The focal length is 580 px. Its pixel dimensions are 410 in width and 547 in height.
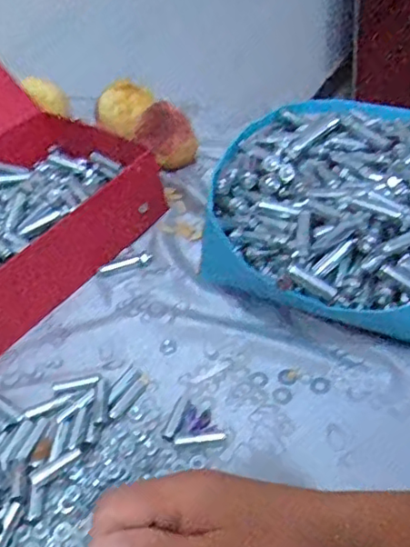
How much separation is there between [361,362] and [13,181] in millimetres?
406

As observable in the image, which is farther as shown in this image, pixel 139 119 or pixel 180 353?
pixel 139 119

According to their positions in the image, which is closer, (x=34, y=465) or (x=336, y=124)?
(x=34, y=465)

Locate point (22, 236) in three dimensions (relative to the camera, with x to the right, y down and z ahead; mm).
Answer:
(-170, -33, 575)

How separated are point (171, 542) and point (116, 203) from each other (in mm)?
391

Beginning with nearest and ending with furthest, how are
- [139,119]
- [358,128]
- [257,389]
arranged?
[257,389]
[358,128]
[139,119]

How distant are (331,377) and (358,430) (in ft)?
0.177

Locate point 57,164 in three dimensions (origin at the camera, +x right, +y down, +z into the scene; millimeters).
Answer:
(-161, -118, 684)

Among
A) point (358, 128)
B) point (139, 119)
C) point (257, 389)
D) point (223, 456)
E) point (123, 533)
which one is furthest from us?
point (139, 119)

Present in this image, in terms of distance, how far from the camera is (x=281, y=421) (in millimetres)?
454

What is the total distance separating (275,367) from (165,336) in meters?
0.107

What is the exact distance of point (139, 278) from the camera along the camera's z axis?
0.599 meters

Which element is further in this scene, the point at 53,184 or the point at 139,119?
the point at 139,119

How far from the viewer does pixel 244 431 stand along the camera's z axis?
17.83 inches

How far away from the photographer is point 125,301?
0.577 metres

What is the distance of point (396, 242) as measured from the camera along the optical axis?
1.415 ft

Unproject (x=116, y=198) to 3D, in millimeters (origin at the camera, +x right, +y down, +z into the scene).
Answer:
(-86, -73, 605)

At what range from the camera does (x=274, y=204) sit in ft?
1.640

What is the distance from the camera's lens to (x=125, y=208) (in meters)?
0.613

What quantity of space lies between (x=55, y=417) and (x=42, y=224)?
19.4 cm

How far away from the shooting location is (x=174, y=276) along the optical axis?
0.585 meters

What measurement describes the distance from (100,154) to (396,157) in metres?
0.332

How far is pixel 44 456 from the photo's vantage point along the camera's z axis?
0.454m
